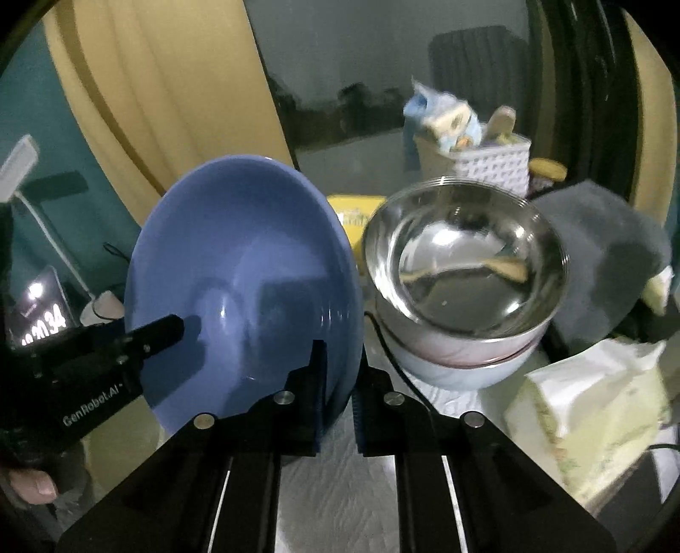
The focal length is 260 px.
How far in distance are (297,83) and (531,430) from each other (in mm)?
574

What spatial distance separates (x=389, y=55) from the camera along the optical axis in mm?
388

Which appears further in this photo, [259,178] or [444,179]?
[444,179]

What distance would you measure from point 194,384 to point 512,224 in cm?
23.2

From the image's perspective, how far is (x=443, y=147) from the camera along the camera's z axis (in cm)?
19.7

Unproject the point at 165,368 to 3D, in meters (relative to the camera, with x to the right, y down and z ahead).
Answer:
(-0.119, 0.062, 0.144)

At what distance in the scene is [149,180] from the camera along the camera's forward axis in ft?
0.760

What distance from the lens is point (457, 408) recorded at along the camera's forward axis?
6.15 inches

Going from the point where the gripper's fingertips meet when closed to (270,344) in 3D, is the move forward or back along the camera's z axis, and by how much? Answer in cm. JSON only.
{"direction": "forward", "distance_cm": 5.0}

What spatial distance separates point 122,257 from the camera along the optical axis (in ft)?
1.051

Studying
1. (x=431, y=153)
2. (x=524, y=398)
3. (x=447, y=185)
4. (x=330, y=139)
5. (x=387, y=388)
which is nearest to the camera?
(x=387, y=388)

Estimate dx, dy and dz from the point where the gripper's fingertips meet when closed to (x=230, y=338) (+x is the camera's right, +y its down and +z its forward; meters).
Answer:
(-0.082, 0.010, 0.055)

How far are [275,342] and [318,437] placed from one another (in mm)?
117

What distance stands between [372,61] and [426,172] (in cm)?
35.5

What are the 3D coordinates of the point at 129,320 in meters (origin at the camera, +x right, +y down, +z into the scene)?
(-0.147, 0.030, 0.141)

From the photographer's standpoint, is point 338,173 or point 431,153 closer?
point 431,153

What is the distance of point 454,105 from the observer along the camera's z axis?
0.181 meters

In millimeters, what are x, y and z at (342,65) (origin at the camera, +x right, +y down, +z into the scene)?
(11, -409, 381)

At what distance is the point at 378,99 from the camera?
44.1 cm

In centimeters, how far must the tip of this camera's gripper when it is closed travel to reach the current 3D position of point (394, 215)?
8.8

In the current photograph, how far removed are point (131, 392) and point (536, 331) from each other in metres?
0.183

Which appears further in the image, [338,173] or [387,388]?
[338,173]

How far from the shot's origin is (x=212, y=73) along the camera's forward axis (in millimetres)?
166

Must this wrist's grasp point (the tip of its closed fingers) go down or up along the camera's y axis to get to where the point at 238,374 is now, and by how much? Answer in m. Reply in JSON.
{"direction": "down", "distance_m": 0.033}

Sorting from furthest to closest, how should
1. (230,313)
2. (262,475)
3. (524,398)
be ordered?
(230,313), (524,398), (262,475)

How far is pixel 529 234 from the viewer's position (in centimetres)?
12.2

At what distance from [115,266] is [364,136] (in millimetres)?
538
